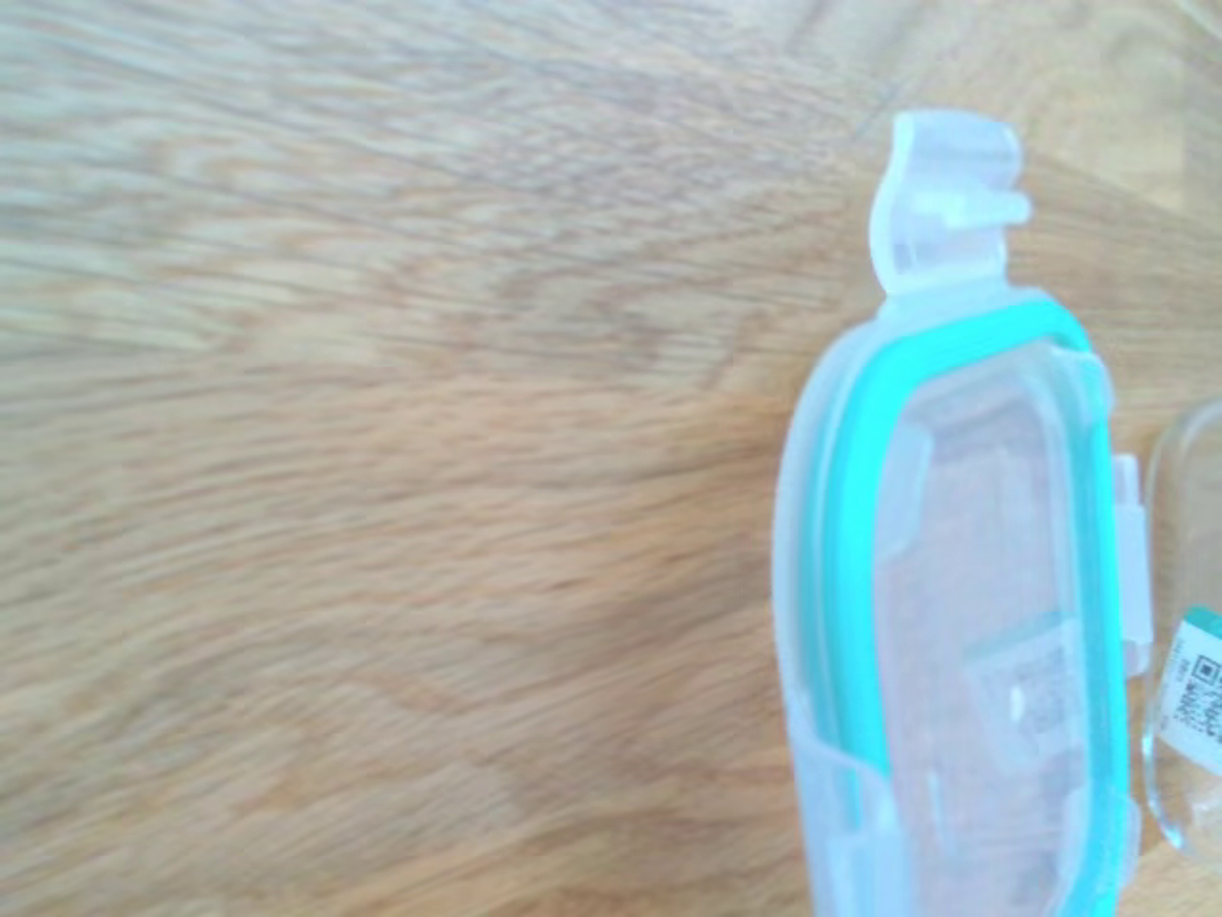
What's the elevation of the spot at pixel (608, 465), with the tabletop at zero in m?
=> 0.000
